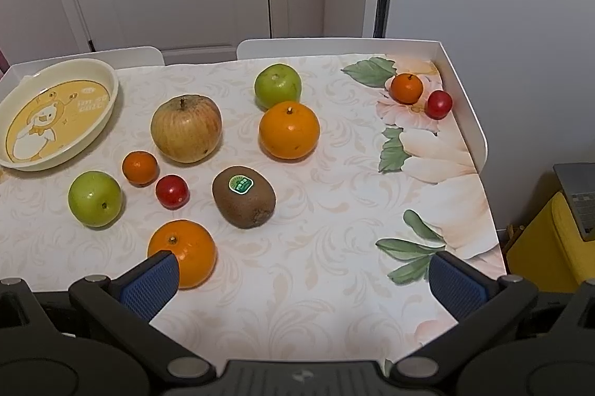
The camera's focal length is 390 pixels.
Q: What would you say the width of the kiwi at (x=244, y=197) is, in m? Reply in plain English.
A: Somewhere near 0.05 m.
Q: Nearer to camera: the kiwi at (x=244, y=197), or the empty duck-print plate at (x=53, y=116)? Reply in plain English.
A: Going with the kiwi.
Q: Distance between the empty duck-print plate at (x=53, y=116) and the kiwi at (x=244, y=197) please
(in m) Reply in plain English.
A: Best guess: 0.32 m.
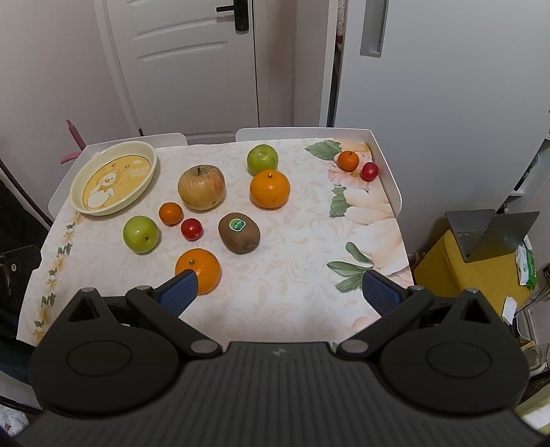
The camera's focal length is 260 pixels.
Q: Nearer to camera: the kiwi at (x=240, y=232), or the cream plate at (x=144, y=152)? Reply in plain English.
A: Going with the kiwi.
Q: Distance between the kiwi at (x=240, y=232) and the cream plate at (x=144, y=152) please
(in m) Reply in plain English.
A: Best guess: 0.31 m.
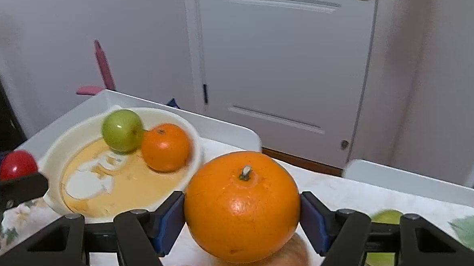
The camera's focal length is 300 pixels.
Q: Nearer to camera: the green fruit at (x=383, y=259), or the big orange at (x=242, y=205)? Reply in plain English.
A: Going with the big orange.
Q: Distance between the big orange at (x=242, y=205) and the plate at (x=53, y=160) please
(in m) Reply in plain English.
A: Best guess: 0.31 m.
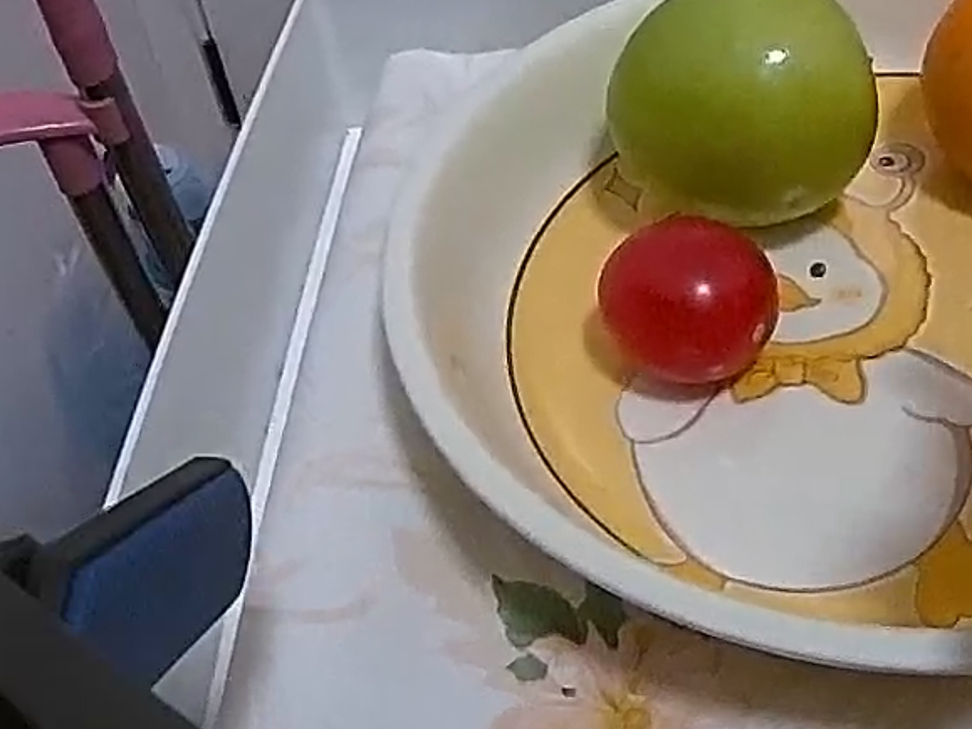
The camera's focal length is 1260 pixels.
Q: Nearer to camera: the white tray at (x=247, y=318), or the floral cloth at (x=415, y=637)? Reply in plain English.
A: Going with the floral cloth.
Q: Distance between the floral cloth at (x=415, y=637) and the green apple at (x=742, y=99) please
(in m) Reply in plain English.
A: Best guess: 0.12 m.
